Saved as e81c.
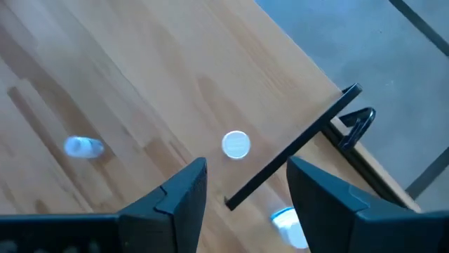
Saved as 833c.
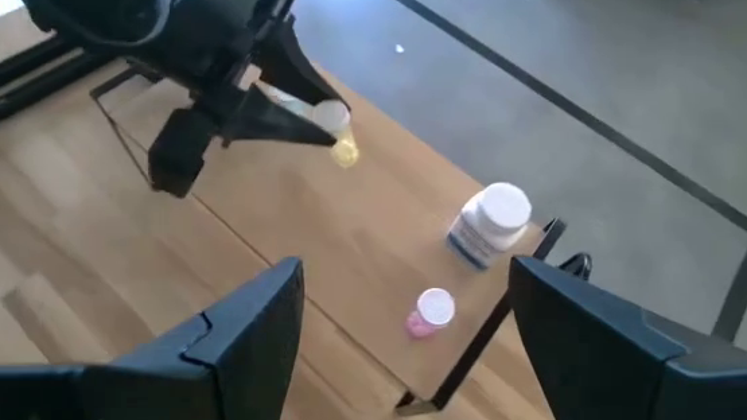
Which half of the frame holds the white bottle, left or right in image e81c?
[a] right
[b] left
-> b
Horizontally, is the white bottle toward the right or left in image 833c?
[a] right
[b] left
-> a
